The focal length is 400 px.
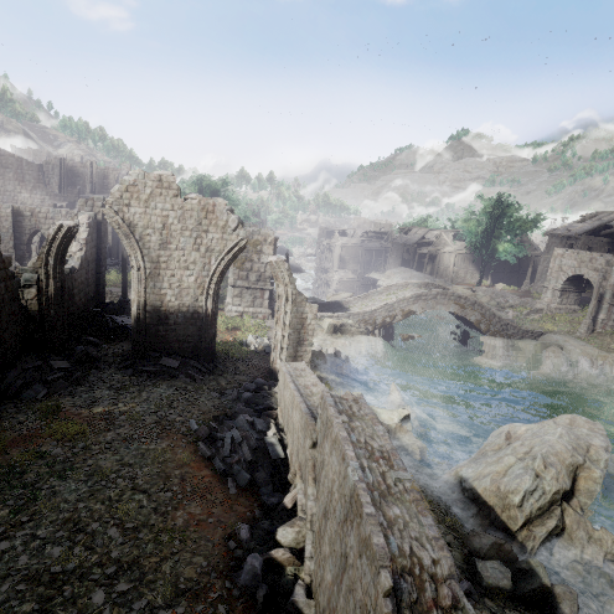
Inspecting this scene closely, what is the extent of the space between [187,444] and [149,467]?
56.8 inches

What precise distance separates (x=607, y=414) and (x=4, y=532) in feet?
91.5

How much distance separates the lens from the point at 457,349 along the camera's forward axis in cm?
3397

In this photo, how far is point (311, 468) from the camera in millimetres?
7312

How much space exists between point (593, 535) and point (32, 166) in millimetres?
61330

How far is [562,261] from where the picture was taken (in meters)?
39.2

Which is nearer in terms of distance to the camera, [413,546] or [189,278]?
[413,546]

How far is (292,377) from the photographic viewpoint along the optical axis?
12.0 metres

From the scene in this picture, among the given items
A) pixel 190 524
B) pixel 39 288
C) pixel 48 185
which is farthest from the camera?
pixel 48 185

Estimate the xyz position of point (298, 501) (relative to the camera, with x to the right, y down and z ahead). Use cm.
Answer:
(-20, 396, 808)

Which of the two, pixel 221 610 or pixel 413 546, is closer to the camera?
pixel 413 546

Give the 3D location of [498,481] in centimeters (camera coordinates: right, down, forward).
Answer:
(540, 497, 1159)

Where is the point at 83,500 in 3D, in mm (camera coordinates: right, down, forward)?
(-4619, 3994, 7981)

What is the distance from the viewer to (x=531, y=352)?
32.1 m

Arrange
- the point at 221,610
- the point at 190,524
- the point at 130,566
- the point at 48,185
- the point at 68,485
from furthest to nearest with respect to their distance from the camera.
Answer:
the point at 48,185, the point at 68,485, the point at 190,524, the point at 130,566, the point at 221,610

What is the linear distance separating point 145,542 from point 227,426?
4537 mm

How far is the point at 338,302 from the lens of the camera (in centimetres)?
3449

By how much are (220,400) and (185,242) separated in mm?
6241

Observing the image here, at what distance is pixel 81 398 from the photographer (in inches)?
493

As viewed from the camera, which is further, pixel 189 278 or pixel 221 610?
pixel 189 278

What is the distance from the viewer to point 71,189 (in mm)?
49943

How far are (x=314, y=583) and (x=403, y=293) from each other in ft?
97.3

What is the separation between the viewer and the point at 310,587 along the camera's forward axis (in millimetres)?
6378
